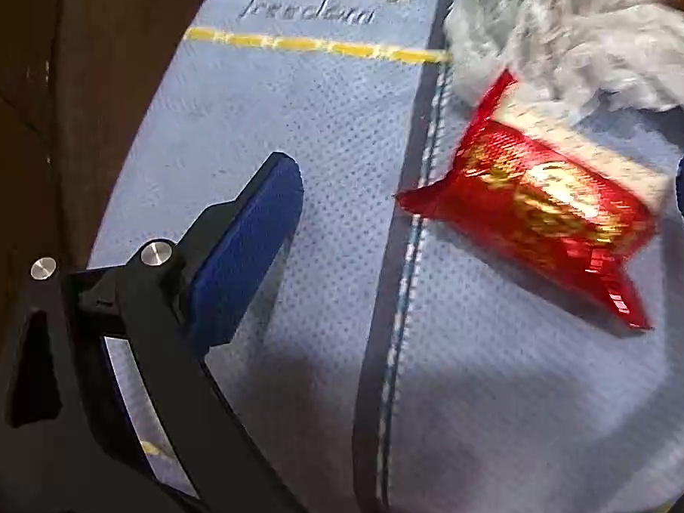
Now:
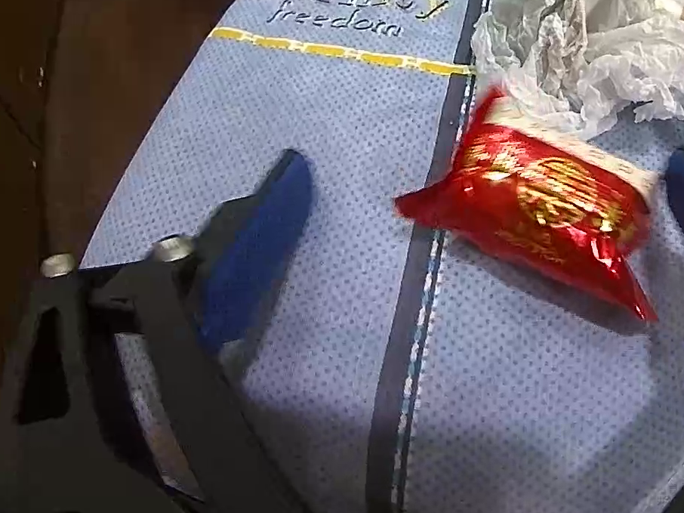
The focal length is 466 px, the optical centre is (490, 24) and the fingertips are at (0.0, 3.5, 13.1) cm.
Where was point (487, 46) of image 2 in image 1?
[462, 30]
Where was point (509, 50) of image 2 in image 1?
[486, 36]
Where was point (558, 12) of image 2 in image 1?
out of view
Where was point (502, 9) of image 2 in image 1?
out of view
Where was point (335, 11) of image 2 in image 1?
[306, 1]
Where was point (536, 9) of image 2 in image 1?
out of view
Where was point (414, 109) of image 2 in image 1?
[385, 104]
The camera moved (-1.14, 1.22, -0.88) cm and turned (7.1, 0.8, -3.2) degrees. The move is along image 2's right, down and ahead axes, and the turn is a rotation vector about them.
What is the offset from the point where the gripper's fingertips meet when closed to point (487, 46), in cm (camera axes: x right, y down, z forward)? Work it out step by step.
Match in image 1: (462, 30)
Lens distortion: small
Corrected for the turn = (462, 30) rotated by (-7.1, -0.8, 3.2) degrees = (453, 86)
Disparity in y = 86 - 46 = 40 px
Pixels from centre = 86 - 24 = 62 px
Depth = (focal length * move down - pixels from centre * move ahead) / disparity = (466 * 1.22 - 62 * (-0.88)) / 40 = (568.52 - (-54.56)) / 40 = 623.08 / 40 = 15.6 cm
Right of the camera = (x - centre x) * depth / focal length = (487 - 490) * 15.6 / 466 = -0.1 cm
Down from the camera = (y - centre y) * depth / focal length = (46 - 24) * 15.6 / 466 = 0.7 cm
From the fingertips = (right, down, depth) - fingertips = (-0.1, 0.7, 15.6) - (0.0, 3.5, 13.1) = (-0.1, -2.8, 2.5) cm
Would closing now pinch that exact spot? no
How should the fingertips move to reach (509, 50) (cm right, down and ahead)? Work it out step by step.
Match in image 1: (486, 36)
Lens distortion: small
Corrected for the turn = (486, 36) rotated by (-7.1, -0.8, 3.2) degrees = (477, 94)
Disparity in y = 94 - 50 = 44 px
Pixels from centre = 94 - 24 = 70 px
Depth = (focal length * move down - pixels from centre * move ahead) / disparity = (466 * 1.22 - 70 * (-0.88)) / 44 = (568.52 - (-61.6)) / 44 = 630.12 / 44 = 14.3 cm
Right of the camera = (x - centre x) * depth / focal length = (509 - 490) * 14.3 / 466 = 0.6 cm
Down from the camera = (y - centre y) * depth / focal length = (50 - 24) * 14.3 / 466 = 0.8 cm
From the fingertips = (right, down, depth) - fingertips = (0.6, 0.8, 14.3) - (0.0, 3.5, 13.1) = (0.6, -2.7, 1.2) cm
Would closing now pinch that exact spot? no
